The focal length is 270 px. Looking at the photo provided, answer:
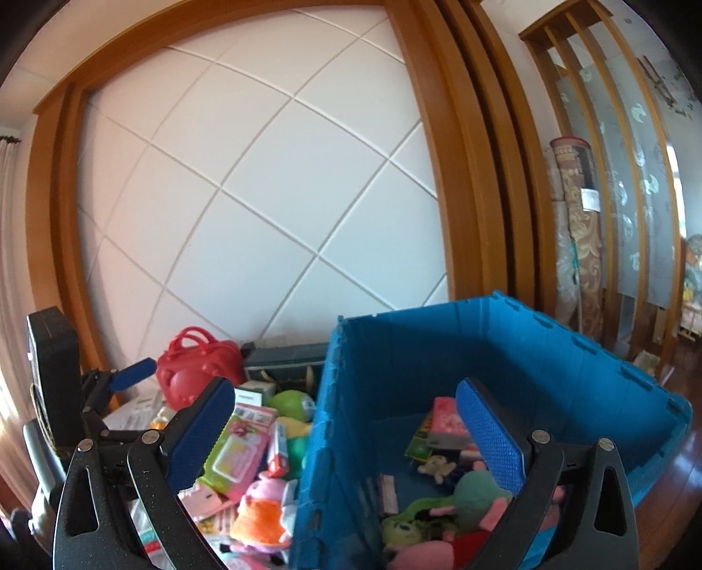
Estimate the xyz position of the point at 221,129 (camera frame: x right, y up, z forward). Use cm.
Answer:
(-44.5, 61.2, 76.0)

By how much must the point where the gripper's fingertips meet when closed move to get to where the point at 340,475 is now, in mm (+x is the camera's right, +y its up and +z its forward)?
(-6, -138, 97)

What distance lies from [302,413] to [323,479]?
0.47 m

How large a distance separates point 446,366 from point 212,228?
33.66 inches

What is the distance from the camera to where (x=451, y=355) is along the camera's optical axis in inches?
24.83

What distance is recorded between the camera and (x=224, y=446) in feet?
1.49

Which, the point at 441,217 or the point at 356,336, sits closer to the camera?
the point at 356,336

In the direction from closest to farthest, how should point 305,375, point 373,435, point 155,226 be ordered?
point 373,435 < point 305,375 < point 155,226

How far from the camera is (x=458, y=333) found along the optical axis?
62.3cm

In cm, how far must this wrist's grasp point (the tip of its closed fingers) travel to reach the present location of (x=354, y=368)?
45.0

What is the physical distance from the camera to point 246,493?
0.41 metres

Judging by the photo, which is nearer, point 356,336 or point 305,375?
point 356,336

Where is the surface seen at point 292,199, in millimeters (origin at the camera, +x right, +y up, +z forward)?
(-175, 332, 850)

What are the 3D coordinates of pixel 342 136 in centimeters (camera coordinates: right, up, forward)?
(-1.2, 56.1, 81.6)

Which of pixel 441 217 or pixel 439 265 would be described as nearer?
pixel 441 217

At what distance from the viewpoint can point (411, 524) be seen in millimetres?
320

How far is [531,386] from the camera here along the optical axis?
16.54 inches

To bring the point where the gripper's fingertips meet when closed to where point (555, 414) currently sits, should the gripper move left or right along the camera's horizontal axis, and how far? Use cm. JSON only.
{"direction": "right", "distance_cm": 36.3}

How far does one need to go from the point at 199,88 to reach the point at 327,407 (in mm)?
1167

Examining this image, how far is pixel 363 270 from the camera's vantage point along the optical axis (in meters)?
0.93

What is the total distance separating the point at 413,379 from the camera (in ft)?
2.11

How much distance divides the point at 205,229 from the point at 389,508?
37.82 inches

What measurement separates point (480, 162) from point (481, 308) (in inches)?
19.60

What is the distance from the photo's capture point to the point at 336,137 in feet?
2.67

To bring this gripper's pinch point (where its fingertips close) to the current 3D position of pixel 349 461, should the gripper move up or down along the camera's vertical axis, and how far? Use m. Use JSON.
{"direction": "down", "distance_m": 0.156}

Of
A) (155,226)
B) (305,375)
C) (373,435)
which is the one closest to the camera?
(373,435)

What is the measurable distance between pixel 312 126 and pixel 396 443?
996 millimetres
